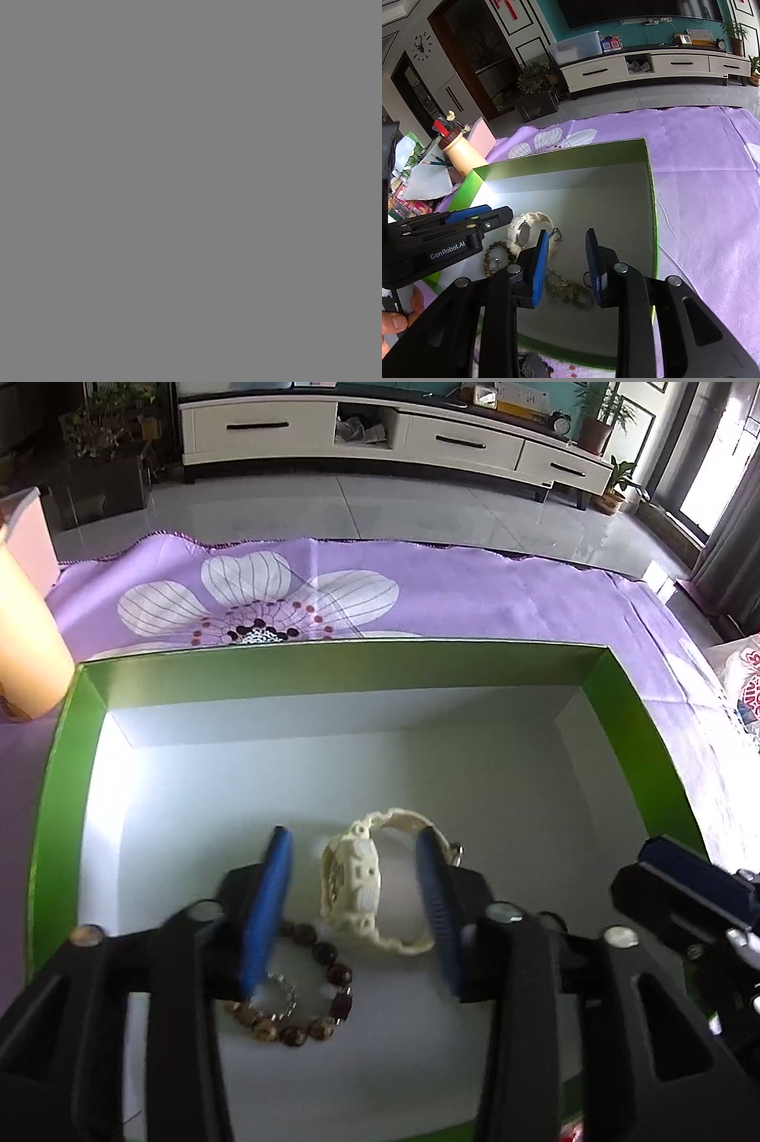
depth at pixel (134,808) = 7.1 in.
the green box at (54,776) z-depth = 4.5 in.
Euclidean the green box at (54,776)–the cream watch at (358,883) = 4.9 in.
